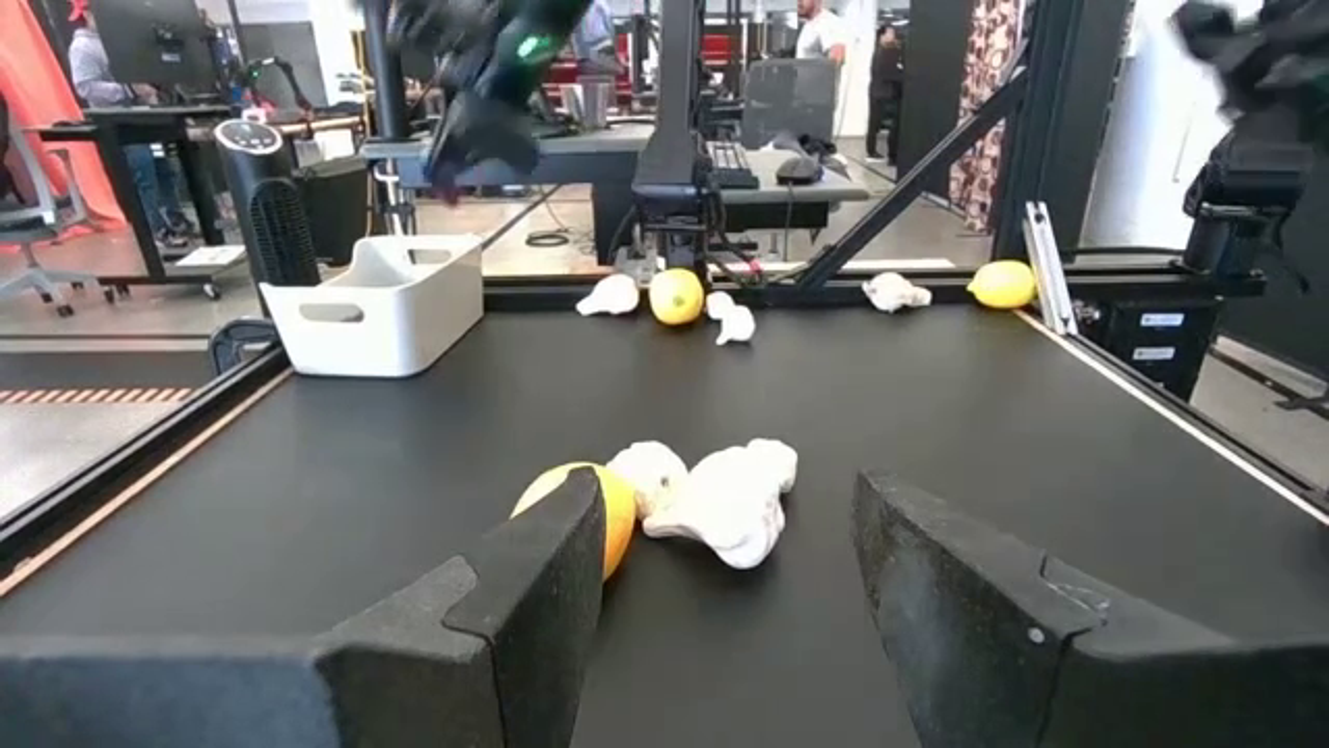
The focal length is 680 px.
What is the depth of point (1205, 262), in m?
0.736
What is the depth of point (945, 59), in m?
4.082
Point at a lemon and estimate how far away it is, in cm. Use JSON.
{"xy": [1004, 287], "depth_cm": 69.5}
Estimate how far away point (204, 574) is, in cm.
35.8
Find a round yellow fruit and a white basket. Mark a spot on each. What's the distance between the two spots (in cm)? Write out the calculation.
Round yellow fruit: at (675, 287), depth ≈ 67.6 cm
White basket: at (366, 325), depth ≈ 58.2 cm
Offset across the image ≈ 27.3 cm
Depth offset = 67.6 − 58.2 = 9.4 cm
Distance = √(offset across the image² + depth offset²) = √(27.3² + 9.4²) = 28.9 cm
